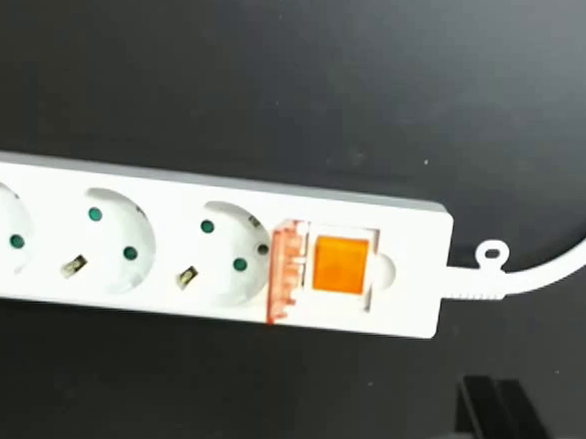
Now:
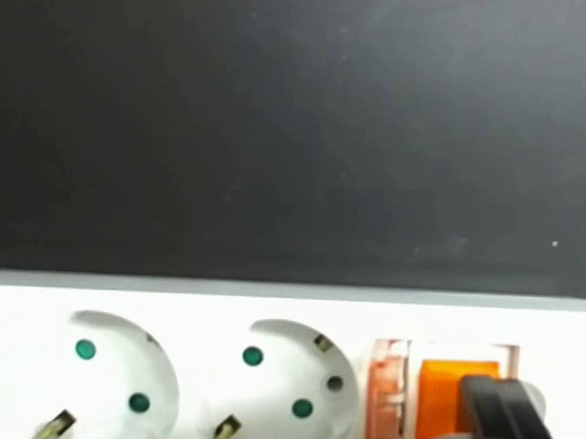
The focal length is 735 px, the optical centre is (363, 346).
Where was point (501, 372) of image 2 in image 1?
[370, 247]
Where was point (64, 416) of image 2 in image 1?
[80, 258]
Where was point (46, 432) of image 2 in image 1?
[68, 268]
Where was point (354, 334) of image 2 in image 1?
[271, 214]
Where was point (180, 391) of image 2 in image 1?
[157, 247]
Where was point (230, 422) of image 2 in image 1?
[191, 270]
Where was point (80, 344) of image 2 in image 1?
[92, 210]
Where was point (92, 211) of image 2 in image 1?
[99, 117]
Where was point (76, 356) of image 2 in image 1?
[89, 218]
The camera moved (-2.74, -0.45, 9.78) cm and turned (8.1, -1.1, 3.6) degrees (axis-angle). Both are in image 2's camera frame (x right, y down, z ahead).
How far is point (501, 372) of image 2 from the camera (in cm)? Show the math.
Same point in image 1: (370, 247)
Lens distortion: small
Without the rotation = (370, 247) rotated by (-8.1, 1.1, -3.6) degrees = (381, 351)
Shift in x = 381 - 501 = -120 px
Pixels from centre = 381 - 363 = 18 px
Depth = (focal length * move right - pixels from centre * move ahead) / shift = (735 * (-2.74) - 18 * 9.78) / (-120) = (-2013.9 - 176.04) / (-120) = -2189.94 / (-120) = 18.2 cm
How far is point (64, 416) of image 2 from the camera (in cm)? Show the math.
Same point in image 1: (80, 258)
Lens distortion: small
Without the rotation = (80, 258) rotated by (-8.1, 1.1, -3.6) degrees = (96, 380)
Shift in y = 380 - 416 = -36 px
Pixels from centre = 380 - 346 = 34 px
Depth = (focal length * move down - pixels from centre * move ahead) / shift = (735 * (-0.45) - 34 * 9.78) / (-36) = (-330.75 - 332.52) / (-36) = -663.27 / (-36) = 18.4 cm
